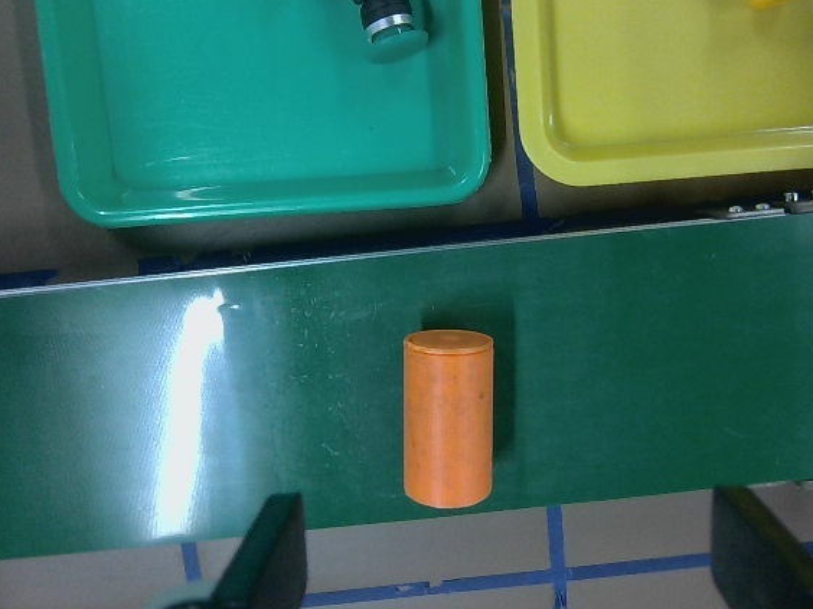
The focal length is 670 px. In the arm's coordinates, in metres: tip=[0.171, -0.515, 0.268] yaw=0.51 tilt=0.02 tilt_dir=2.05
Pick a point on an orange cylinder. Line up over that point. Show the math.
Orange cylinder: pixel (446, 363)
Going straight down, the gripper lands at: (479, 355)
Offset right in the picture ≈ -0.017 m
Offset up in the picture ≈ -0.003 m
Picture right, in the arm's axes = (cos(yaw), sin(yaw)) = (cos(0.51), sin(0.51)) = (0.873, 0.488)
Picture up, in the arm's axes = (-sin(yaw), cos(yaw)) = (-0.488, 0.873)
Move = offset right × picture right + offset up × picture up = -0.017 × (0.873, 0.488) + (-0.003) × (-0.488, 0.873) = (-0.013, -0.011) m
New position = tip + move = (0.171, -0.515) + (-0.013, -0.011) = (0.158, -0.526) m
Length of the move = √((-0.013)² + (-0.011)²) = 0.017 m
Lined up to begin with (within 0.02 m)? 0.017 < 0.02, so yes
